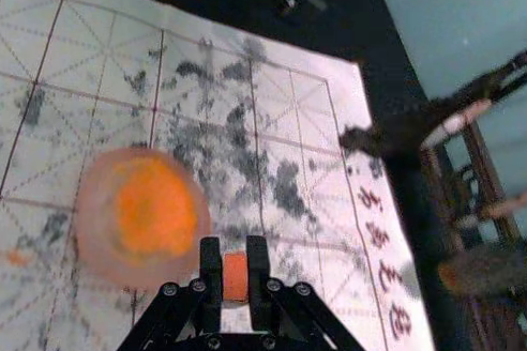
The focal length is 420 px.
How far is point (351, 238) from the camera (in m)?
0.37
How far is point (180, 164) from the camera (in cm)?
33.0
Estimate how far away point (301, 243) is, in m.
0.35
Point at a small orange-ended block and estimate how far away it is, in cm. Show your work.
Position in the image: (235, 270)
Edge pixels: (235, 253), (235, 301)
Size in pixels = 301 - 253 = 48 px
True size ≈ 1.7 cm
Depth = focal length × true size / size in pixels = 420 × 1.7 / 48 = 14.9 cm
